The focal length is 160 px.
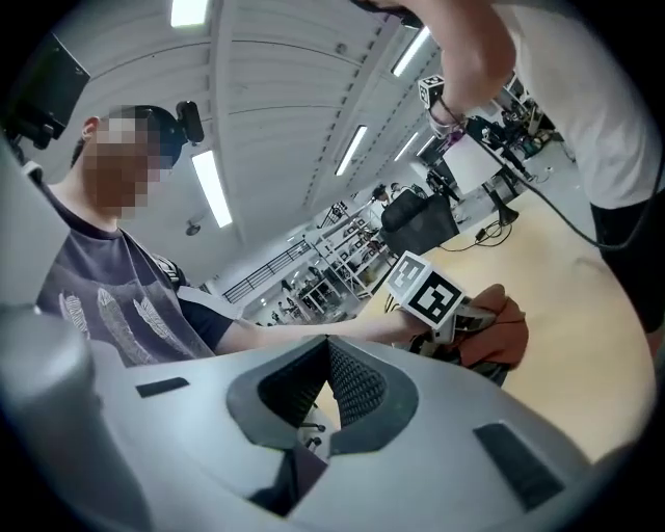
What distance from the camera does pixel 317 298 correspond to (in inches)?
150.49

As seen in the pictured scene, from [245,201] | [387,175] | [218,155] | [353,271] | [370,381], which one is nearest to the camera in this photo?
[370,381]

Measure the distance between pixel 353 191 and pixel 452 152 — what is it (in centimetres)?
439.1

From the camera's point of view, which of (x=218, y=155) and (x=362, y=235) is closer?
(x=218, y=155)

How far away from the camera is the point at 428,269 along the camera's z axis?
0.543 feet

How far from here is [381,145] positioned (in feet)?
12.013

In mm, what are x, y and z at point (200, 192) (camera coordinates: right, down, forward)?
(-1668, -869, 1577)

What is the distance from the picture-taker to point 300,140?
82.91 inches

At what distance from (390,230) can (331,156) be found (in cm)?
236.5

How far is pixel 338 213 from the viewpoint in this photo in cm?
427.2

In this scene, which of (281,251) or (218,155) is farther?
(281,251)

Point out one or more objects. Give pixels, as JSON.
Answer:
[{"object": "cloth", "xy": [499, 326]}]

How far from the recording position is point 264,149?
1.807 m

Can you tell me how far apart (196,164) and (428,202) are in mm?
1865

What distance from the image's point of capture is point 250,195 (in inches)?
93.78

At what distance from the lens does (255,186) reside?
89.59 inches

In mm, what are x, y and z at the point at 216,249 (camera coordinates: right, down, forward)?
(-2276, -214, 2744)

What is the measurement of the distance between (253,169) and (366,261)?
10.082 ft
